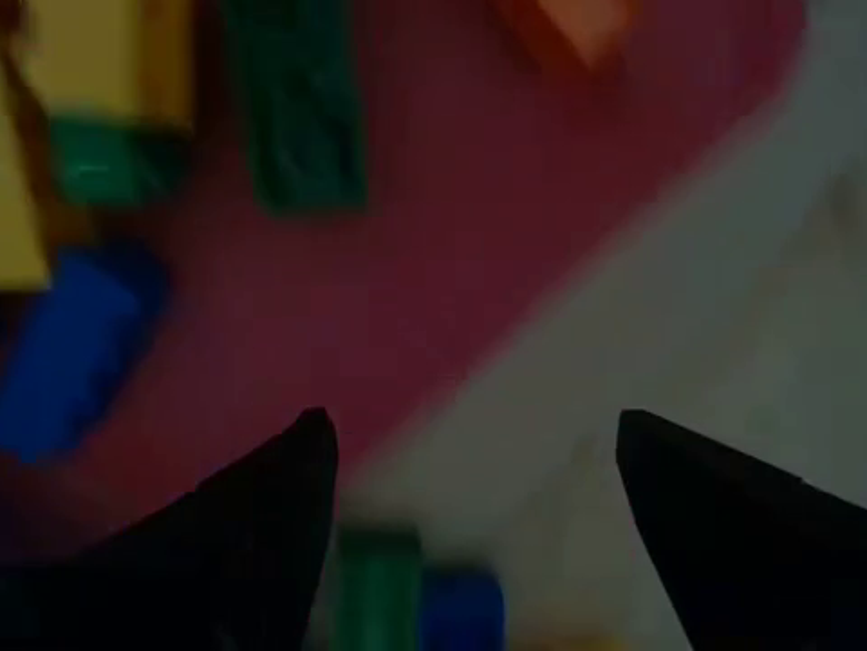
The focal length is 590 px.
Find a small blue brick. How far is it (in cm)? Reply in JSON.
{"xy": [87, 333], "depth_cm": 16.4}
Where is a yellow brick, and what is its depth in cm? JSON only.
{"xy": [111, 46], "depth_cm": 13.2}
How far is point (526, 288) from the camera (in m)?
0.202
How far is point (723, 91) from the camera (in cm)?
18.6
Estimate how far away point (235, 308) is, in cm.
19.6
